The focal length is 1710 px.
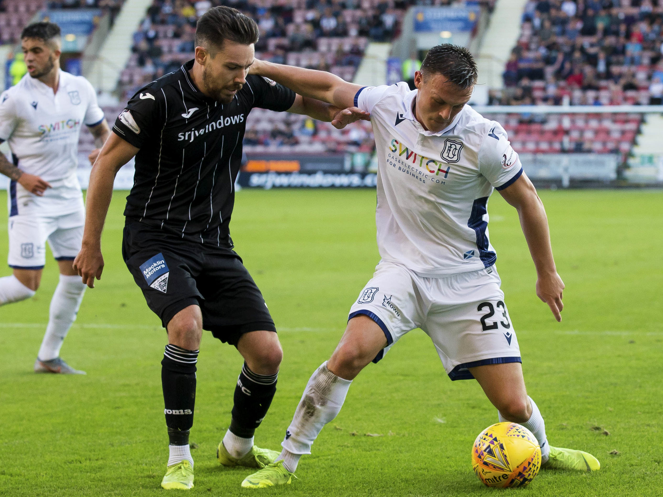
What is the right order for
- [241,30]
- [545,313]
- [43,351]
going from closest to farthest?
[241,30], [43,351], [545,313]

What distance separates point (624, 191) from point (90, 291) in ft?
120

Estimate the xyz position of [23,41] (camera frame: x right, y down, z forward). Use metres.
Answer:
(-2.29, -1.54, 12.74)

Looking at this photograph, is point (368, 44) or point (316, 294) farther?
point (368, 44)

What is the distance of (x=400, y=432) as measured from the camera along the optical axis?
9.83 metres

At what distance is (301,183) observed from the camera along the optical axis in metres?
59.6

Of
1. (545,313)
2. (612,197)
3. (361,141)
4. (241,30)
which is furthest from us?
(361,141)

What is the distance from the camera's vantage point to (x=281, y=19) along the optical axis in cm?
7550

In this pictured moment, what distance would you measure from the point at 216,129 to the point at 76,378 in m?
4.79

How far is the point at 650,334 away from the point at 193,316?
7779 mm

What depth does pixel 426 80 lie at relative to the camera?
8023mm

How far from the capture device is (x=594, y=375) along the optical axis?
12.3m

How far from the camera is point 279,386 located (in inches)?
472

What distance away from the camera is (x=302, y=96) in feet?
30.9

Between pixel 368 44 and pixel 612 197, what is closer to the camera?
pixel 612 197

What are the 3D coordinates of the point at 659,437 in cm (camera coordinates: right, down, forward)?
(179, 103, 929)

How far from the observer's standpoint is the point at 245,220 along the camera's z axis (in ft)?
122

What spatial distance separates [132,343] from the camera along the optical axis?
1521 cm

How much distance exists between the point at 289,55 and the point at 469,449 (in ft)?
212

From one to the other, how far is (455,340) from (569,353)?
5.65 m

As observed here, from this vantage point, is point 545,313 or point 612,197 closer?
point 545,313

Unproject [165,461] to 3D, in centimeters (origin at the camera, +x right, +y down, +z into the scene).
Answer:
(-86, 111, 889)

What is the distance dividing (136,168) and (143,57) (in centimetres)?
6644
